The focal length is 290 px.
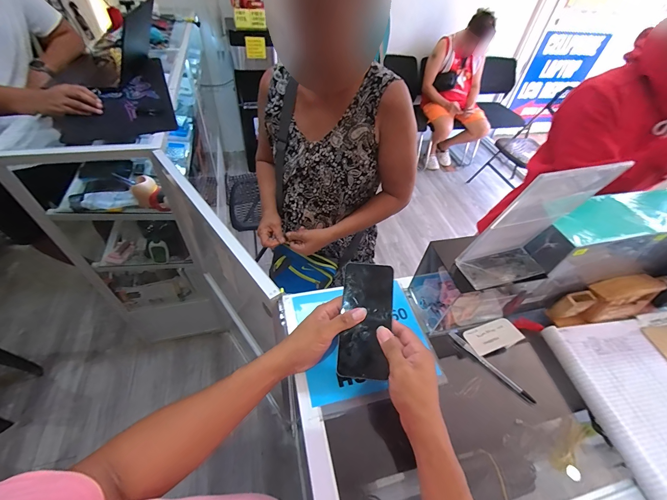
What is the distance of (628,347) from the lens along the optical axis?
51.1cm

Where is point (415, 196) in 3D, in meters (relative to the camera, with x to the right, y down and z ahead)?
(0.683, -0.449, 2.450)

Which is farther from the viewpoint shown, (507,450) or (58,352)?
(58,352)

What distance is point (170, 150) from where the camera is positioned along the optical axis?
0.997 metres

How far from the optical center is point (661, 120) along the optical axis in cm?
68.9

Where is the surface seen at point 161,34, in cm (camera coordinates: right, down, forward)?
(-75.9, -94.7, 129.3)

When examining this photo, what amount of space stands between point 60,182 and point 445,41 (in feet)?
8.049

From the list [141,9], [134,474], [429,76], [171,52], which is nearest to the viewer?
[134,474]

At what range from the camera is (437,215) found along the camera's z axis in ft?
7.581

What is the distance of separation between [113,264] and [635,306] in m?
1.396

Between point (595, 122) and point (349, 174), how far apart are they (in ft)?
1.971

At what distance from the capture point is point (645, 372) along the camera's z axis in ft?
1.590

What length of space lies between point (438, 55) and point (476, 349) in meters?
2.414

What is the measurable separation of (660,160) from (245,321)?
1.618 meters

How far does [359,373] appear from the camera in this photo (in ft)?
1.365

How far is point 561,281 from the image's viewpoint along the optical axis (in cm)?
50.8

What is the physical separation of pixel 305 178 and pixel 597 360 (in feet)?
2.231

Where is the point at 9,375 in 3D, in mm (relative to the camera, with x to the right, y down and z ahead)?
(-1283, 498, 1163)

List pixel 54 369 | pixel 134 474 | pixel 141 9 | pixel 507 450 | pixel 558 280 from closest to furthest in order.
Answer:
pixel 134 474, pixel 558 280, pixel 507 450, pixel 141 9, pixel 54 369

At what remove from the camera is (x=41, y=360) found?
1.248 m

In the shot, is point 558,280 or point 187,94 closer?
point 558,280

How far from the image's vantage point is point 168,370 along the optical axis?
130.6 cm
